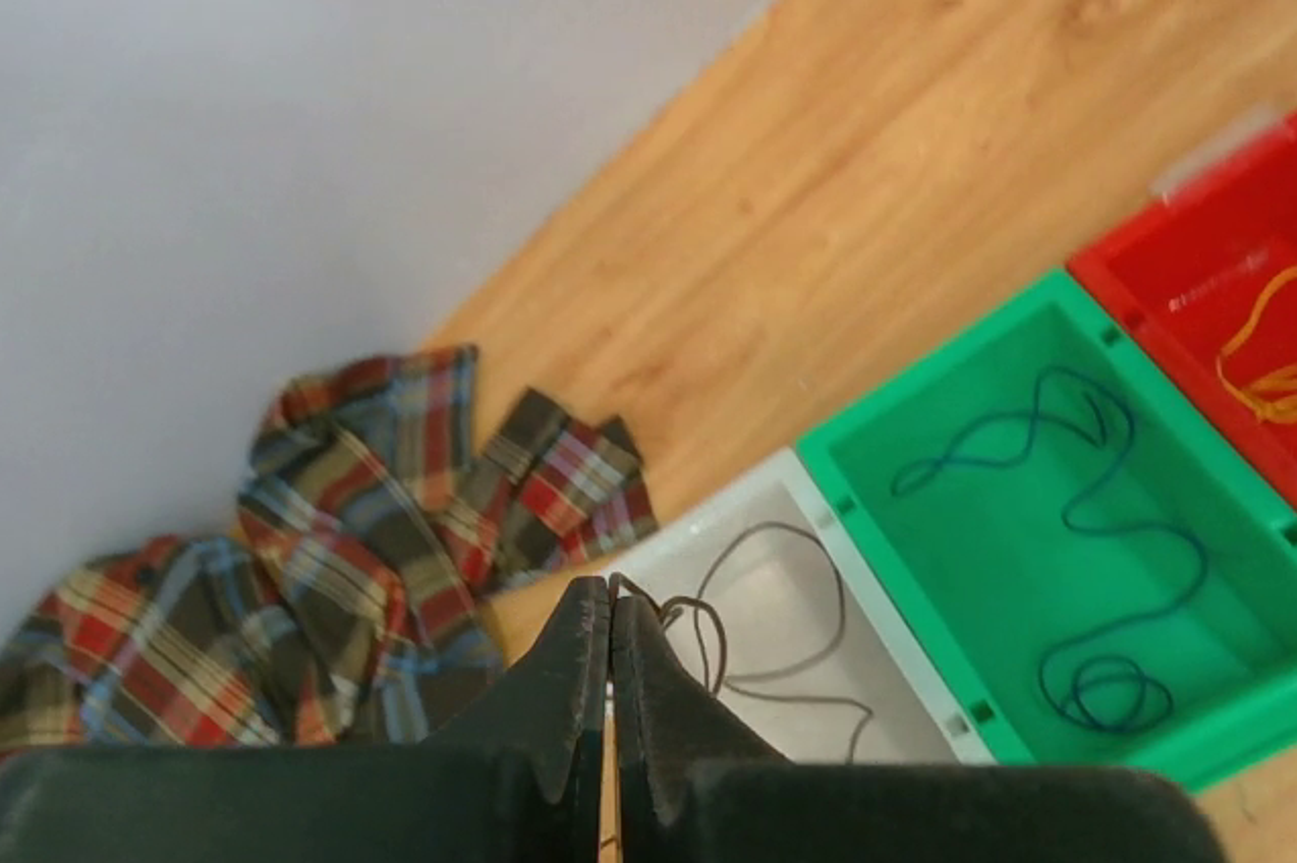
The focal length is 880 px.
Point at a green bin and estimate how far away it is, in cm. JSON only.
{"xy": [937, 377], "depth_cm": 34.1}
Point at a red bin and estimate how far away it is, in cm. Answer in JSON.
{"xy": [1243, 186], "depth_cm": 31.8}
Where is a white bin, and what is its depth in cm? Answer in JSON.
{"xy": [758, 495], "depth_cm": 35.8}
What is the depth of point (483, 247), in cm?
53.9
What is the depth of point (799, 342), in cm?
45.3
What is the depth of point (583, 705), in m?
0.093
